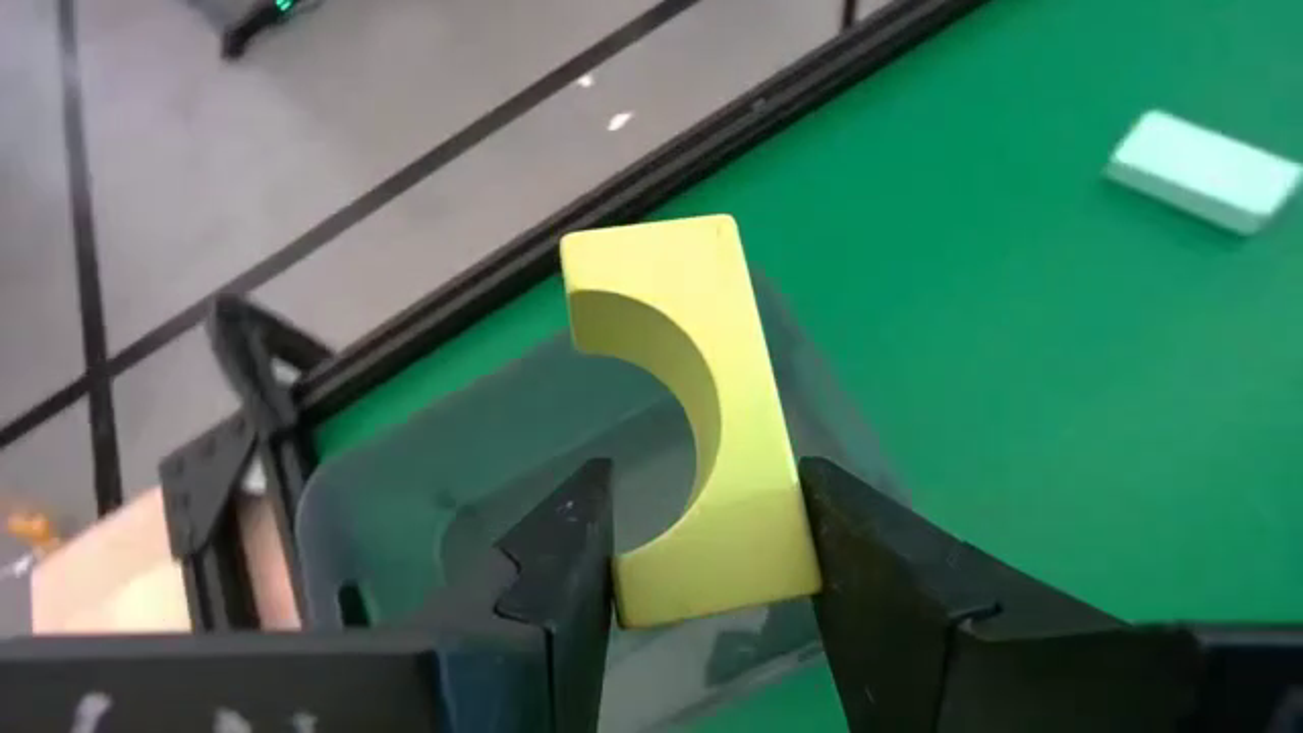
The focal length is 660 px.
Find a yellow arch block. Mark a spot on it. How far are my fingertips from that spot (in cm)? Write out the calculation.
Where the fingertips would meet: at (718, 487), depth ~ 11.0 cm
Yellow arch block: at (658, 282), depth ~ 10.4 cm
Ahead = object depth - fingertip depth = 10.4 - 11.0 = -0.6 cm
Right of the fingertips ~ -1.0 cm
Down from the fingertips ~ -3.3 cm
Straight-line distance = sqrt(ahead**2 + right**2 + down**2) = sqrt((-0.6)**2 + (-1.0)**2 + (-3.3)**2) = 3.5 cm
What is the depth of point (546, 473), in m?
0.32
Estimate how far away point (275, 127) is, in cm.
170.0
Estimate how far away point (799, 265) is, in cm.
32.1
